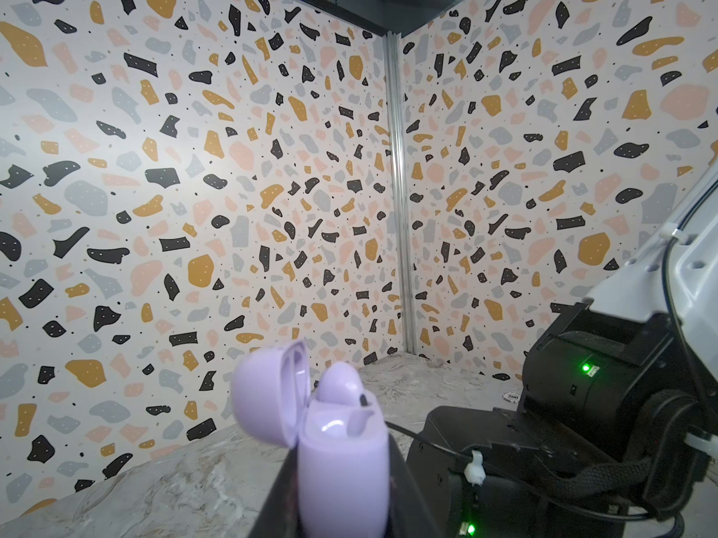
1. Estimate depth: the surface at <492, 469>. A rough figure will do. Say it as you would aloud.
Fifteen centimetres.
2. From where this photo was taken, how far away is the surface at <374, 96>? A rough figure will do. Say it as you would aloud.
Ninety-four centimetres.
3. How far into the scene is the surface at <227, 312>, counting from the camera? A rough figure will do. Say it as you would aloud.
Sixty-six centimetres.
4. Give an estimate of the distance between the surface at <374, 96> and the surface at <64, 56>. A rough figure will do. Say it as you would aloud.
Seventy-two centimetres.
5. What's the distance from my viewpoint to the surface at <670, 195>? A rough figure will do. Say it as you would aloud.
Sixty centimetres.
6. Is the surface at <657, 164> more remote from the camera than the surface at <676, 502>? Return a boolean.
True
